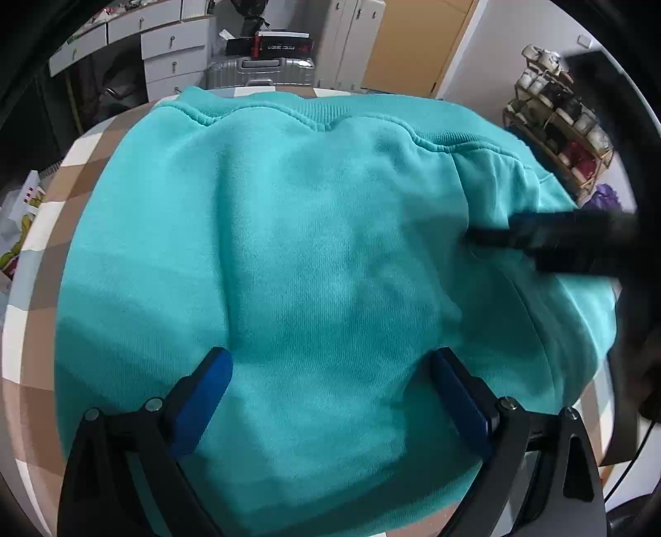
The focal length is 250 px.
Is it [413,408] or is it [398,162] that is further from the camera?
[398,162]

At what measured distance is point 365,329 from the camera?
0.109m

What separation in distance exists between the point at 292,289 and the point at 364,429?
0.068 metres

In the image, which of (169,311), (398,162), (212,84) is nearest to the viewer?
(169,311)

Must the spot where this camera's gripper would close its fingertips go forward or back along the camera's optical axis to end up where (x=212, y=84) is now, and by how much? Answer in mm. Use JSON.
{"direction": "forward", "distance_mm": 574}

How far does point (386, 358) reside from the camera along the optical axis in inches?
4.29

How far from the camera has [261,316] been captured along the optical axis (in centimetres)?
10.1

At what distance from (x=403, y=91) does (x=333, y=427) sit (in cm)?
215.6

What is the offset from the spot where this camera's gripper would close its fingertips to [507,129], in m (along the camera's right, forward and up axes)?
(0.993, 0.877, 0.892)

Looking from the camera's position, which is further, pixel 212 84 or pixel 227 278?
pixel 212 84

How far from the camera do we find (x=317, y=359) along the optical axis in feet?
0.343

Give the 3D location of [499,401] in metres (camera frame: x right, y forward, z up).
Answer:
(0.059, 0.069, -0.042)

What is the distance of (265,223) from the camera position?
0.350 feet

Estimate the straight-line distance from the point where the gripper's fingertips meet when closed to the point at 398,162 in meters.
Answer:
0.109

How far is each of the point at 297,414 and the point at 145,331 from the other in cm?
7.2

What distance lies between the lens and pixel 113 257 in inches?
3.19

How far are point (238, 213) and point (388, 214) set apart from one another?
0.072m

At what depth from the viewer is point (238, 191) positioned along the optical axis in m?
0.105

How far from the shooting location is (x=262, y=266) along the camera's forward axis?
0.103 m

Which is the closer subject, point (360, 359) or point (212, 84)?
point (360, 359)

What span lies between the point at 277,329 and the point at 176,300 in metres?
0.045

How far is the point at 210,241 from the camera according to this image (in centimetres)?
10.6

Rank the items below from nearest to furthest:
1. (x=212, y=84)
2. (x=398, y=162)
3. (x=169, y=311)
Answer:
(x=169, y=311)
(x=398, y=162)
(x=212, y=84)

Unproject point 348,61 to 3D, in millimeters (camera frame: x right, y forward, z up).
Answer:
(81, 900, 1058)

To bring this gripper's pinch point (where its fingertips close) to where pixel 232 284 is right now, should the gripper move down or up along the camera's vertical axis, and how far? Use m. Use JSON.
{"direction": "up", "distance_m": 0.033}

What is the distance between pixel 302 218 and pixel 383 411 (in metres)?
0.093

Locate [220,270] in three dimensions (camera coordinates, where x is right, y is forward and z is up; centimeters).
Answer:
(-4.8, 10.4, 0.4)
